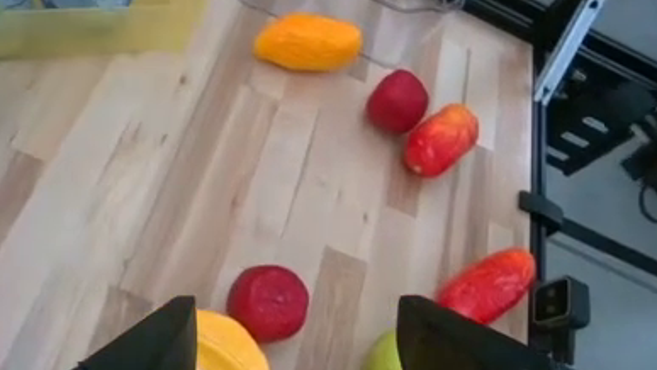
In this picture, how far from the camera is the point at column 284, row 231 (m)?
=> I'd say 0.523 m.
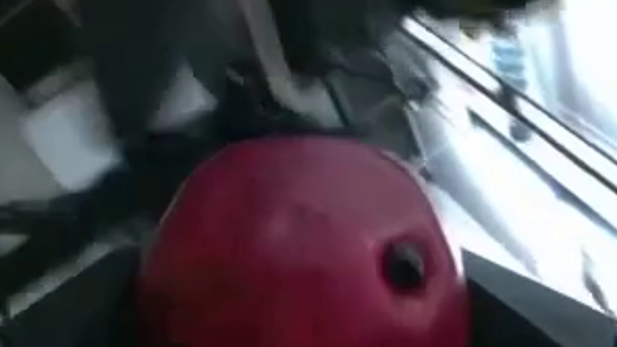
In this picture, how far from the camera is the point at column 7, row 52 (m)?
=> I'd say 4.774 m.
